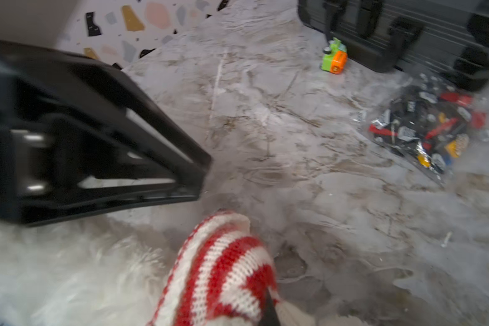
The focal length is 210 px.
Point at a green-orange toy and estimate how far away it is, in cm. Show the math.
Position in the image: (333, 57)
Edge pixels: (324, 52), (347, 60)
Size in pixels = sqrt((347 - 324)^2 + (60 - 52)^2) = 24 px
Physical size: about 3.7 cm
Distance = focal length * physical size / size in pixels = 210 * 3.7 / 24 = 32.4 cm
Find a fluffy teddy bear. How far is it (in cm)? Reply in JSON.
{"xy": [80, 285], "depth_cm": 10.5}
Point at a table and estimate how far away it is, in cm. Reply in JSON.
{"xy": [313, 175], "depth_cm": 26.1}
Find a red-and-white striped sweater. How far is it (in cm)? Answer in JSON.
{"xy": [219, 278], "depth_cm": 8.0}
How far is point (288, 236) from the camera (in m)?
0.229
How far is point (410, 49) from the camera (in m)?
0.285
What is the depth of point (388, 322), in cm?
17.9
